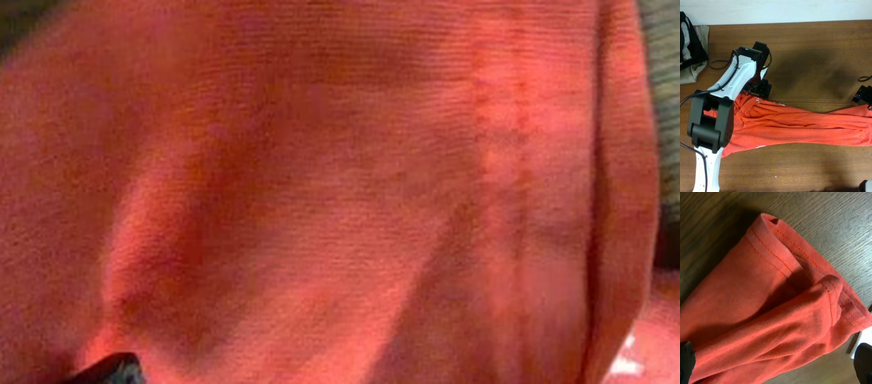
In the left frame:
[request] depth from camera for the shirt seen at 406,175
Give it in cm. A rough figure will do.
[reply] 10
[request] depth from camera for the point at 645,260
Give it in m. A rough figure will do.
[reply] 0.10
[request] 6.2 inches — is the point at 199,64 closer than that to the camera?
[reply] Yes
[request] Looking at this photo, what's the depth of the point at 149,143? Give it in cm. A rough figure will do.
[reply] 10
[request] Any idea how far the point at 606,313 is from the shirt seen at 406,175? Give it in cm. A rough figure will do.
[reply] 3
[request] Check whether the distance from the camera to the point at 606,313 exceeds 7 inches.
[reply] No
